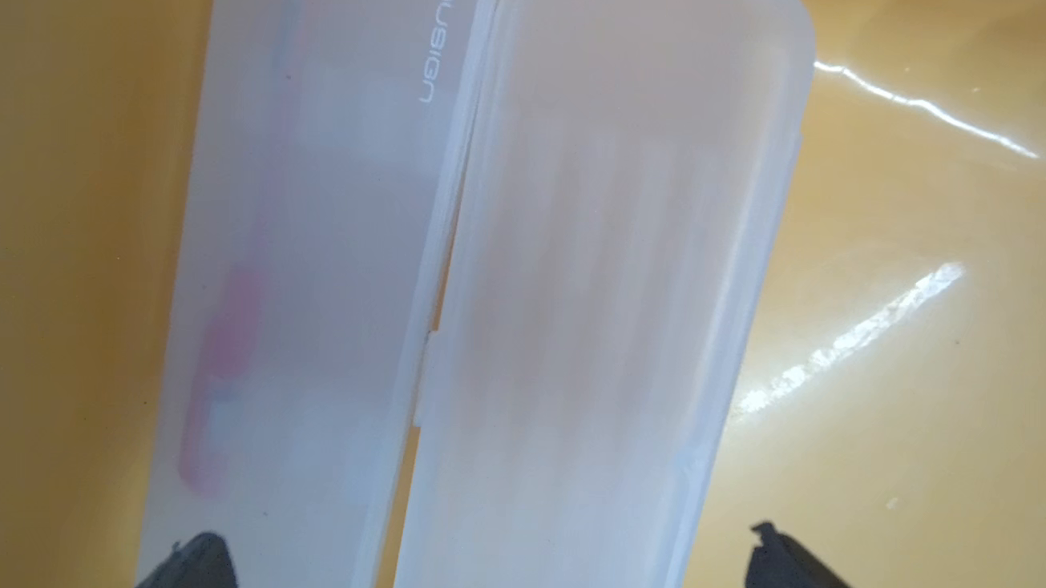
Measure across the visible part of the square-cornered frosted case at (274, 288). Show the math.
Physical size: about 7.2 cm
Edges: (177, 269), (430, 320)
Size in the image = sqrt((430 - 177)^2 + (320 - 269)^2) = 258 px
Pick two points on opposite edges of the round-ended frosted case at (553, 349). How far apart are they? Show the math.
Physical size: about 7.6 cm
Edges: (438, 326), (734, 386)
Size in the image = sqrt((734 - 438)^2 + (386 - 326)^2) = 302 px
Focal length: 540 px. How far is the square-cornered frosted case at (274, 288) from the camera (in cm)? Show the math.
Distance = focal length * physical size / size in the image = 540 * 7.2 / 258 = 15.1 cm
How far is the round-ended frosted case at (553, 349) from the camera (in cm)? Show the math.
Distance = focal length * physical size / size in the image = 540 * 7.6 / 302 = 13.6 cm
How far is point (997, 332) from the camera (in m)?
0.144
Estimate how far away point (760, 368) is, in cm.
15.2
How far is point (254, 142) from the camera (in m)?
0.142
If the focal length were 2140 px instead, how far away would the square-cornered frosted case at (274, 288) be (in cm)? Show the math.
Distance = focal length * physical size / size in the image = 2140 * 7.2 / 258 = 59.7 cm
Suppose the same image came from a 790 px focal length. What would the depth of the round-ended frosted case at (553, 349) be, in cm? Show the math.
Distance = focal length * physical size / size in the image = 790 * 7.6 / 302 = 19.9 cm
